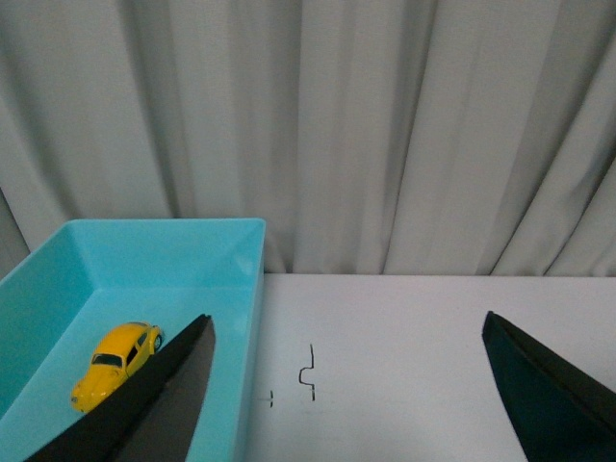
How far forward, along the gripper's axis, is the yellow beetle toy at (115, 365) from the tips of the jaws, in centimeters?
17.2

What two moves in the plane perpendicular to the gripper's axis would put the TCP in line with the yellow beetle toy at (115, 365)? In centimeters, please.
left 18.8, down 21.4

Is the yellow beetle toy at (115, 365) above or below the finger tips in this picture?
below

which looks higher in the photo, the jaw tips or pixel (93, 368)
the jaw tips

